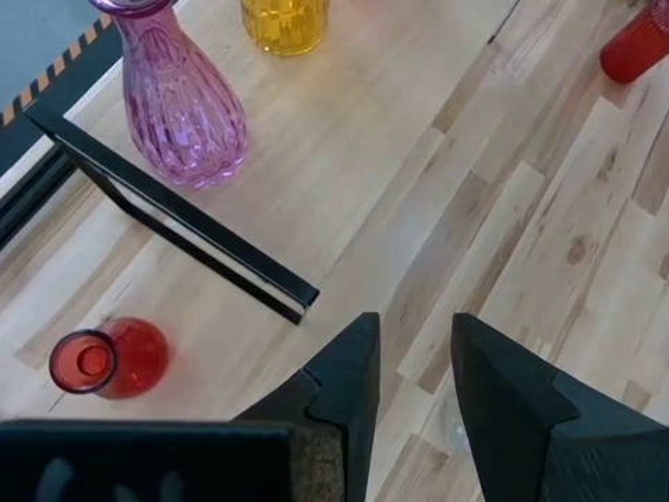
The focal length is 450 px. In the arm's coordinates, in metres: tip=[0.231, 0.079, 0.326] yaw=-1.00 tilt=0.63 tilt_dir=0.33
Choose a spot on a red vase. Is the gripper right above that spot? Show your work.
Red vase: pixel (108, 359)
Spot straight below the gripper: (331, 363)
Error right in the image ≈ -0.163 m
Error up in the image ≈ 0.000 m
Image right, in the arm's axes = (cos(yaw), sin(yaw)) = (cos(-1.00), sin(-1.00)) = (0.540, -0.841)
Image up, in the arm's axes = (-sin(yaw), cos(yaw)) = (0.841, 0.540)
Move = error right × image right + error up × image up = -0.163 × (0.540, -0.841) + 0.000 × (0.841, 0.540) = (-0.088, 0.137) m
Target = tip + move = (0.231, 0.079) + (-0.088, 0.137) = (0.143, 0.216) m
Distance to move = √((-0.088)² + 0.137²) = 0.163 m
Lined up (within 0.02 m)? 0.163 ≥ 0.02, so no
